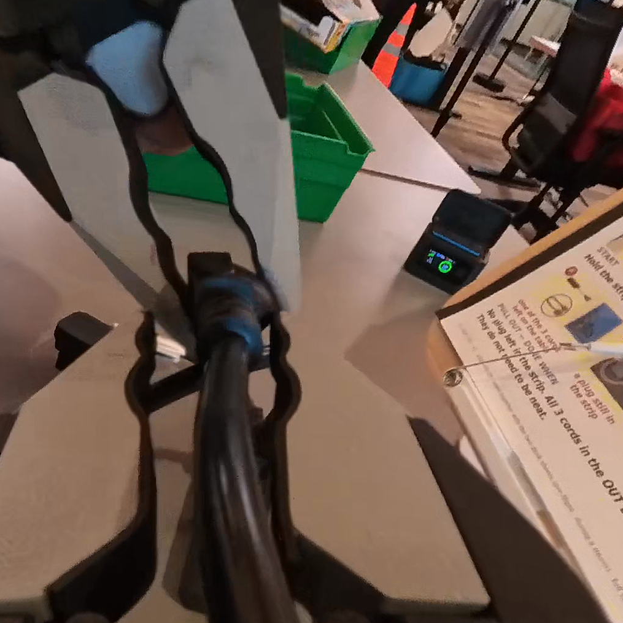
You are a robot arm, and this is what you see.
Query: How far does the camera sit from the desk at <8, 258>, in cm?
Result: 38.3 centimeters
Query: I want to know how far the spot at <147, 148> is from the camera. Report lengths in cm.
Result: 20.3 centimeters
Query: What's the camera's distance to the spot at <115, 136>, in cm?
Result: 14.7 centimeters
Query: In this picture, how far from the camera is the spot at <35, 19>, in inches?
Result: 5.5 inches
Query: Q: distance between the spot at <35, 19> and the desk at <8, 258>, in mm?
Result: 306 millimeters
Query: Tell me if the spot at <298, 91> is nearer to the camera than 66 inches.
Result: Yes
